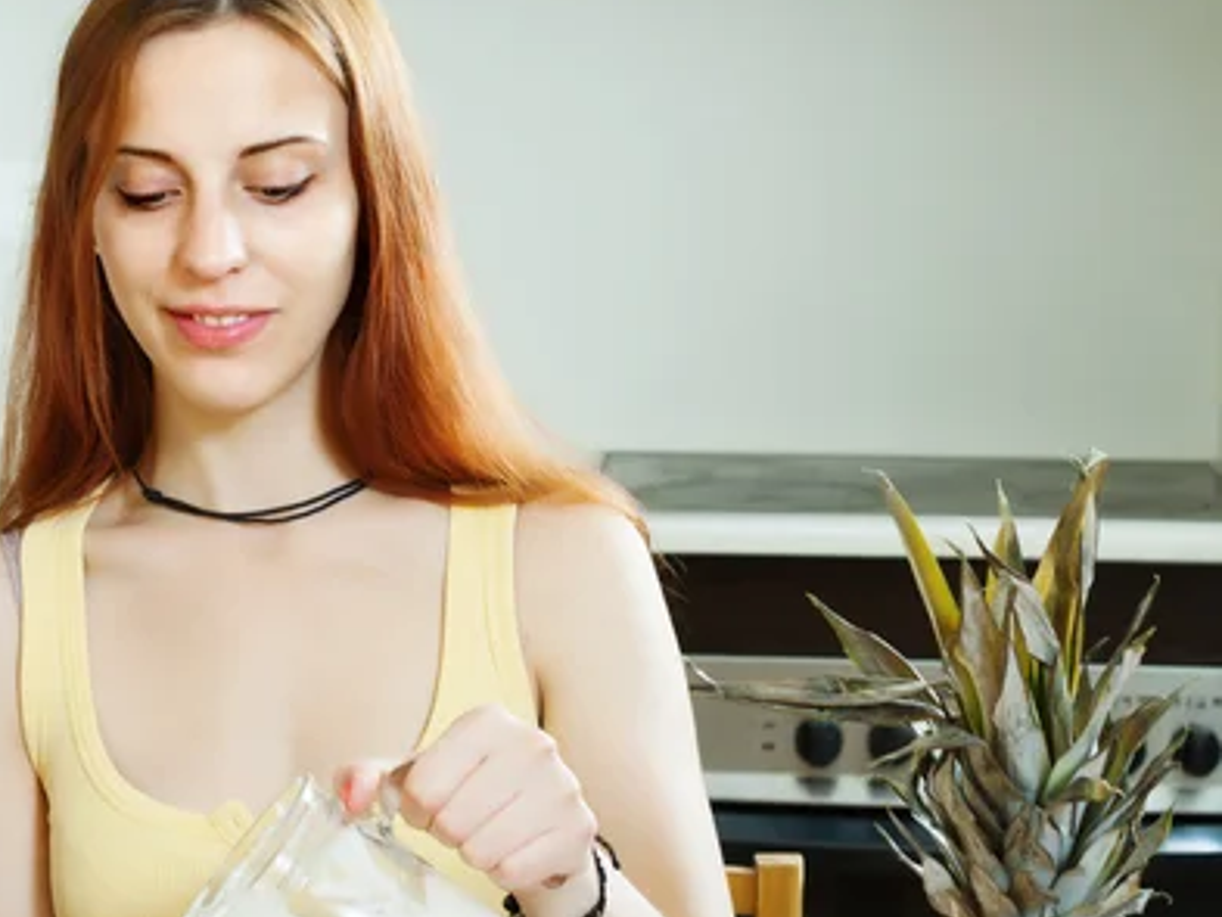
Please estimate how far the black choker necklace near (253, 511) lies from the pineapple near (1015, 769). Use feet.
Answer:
2.3 feet
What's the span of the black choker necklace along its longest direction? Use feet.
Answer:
0.4 feet
